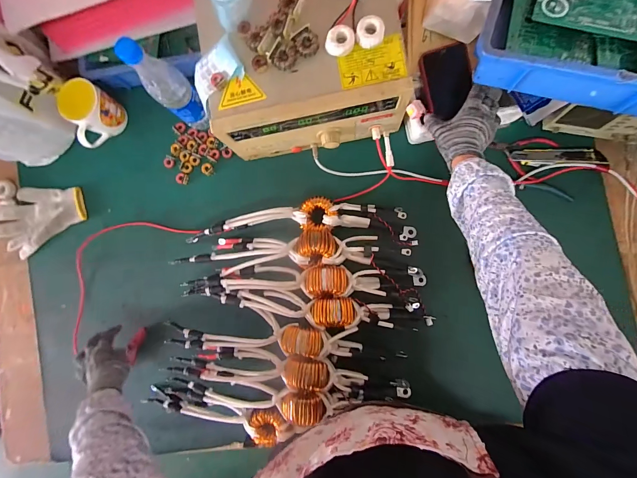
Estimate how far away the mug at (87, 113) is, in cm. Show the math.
Opposite edges: (70, 79), (110, 138)
Actual size ~ 14.8 cm
Size in the image = sqrt((110 - 70)**2 + (138 - 79)**2) = 71 px
Focal length ~ 300 px
Depth = focal length * actual size / size in the image = 300 * 14.8 / 71 = 62.5 cm
